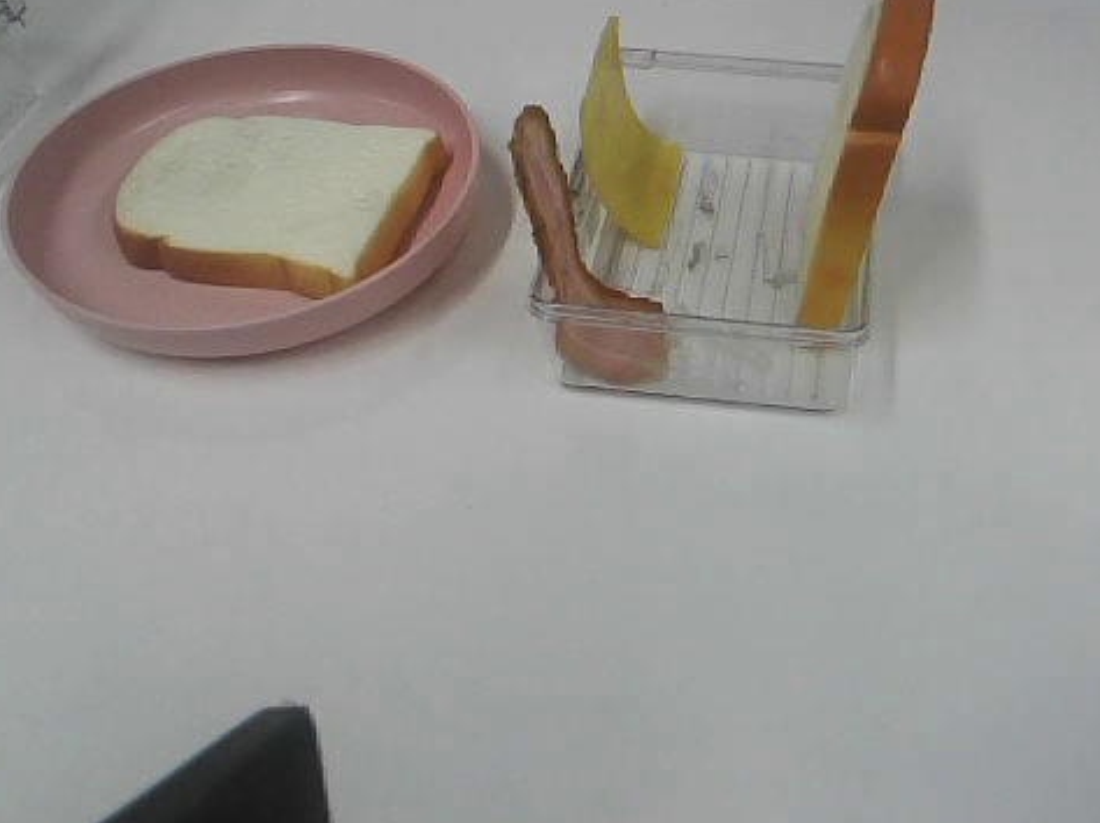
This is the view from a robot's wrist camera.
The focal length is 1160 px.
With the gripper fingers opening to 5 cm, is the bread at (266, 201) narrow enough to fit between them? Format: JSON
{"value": false}

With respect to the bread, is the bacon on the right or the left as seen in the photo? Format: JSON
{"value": "right"}

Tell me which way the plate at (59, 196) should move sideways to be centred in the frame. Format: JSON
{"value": "right"}

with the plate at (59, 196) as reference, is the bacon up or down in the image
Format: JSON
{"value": "down"}

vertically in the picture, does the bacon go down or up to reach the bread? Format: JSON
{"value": "up"}

